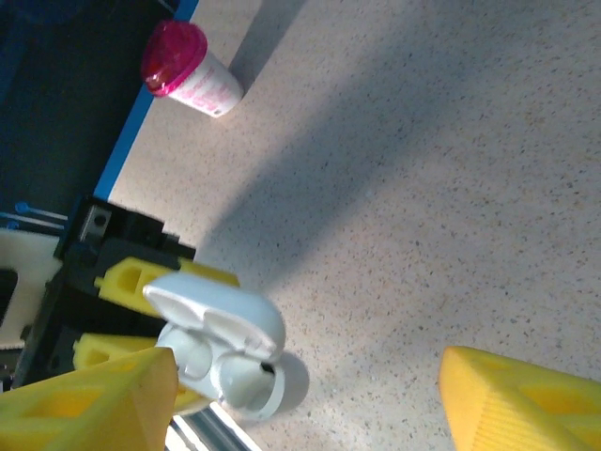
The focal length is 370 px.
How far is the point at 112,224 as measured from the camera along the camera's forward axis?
188 millimetres

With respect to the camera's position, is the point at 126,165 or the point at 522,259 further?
the point at 126,165

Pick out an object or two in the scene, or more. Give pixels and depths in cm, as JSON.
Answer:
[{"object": "case", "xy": [230, 361], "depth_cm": 11.8}]

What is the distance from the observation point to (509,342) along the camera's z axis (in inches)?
10.97

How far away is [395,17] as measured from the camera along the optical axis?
1.322 feet

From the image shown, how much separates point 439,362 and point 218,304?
249 millimetres

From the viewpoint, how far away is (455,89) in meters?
0.348

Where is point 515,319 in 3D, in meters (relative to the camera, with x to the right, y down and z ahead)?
(0.164, 0.070, 0.280)

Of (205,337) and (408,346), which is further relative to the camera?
(408,346)

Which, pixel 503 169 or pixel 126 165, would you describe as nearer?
pixel 503 169

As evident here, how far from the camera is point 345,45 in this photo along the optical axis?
0.433 metres

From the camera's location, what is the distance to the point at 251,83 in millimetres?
506

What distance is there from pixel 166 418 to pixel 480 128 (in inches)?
13.22

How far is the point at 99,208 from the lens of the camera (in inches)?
7.14

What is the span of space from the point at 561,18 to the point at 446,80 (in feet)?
0.324

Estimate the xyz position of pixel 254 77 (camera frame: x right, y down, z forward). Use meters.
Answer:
(-0.066, -0.210, 0.506)

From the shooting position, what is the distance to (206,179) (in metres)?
0.509

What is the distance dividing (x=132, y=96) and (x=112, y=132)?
7.7 centimetres
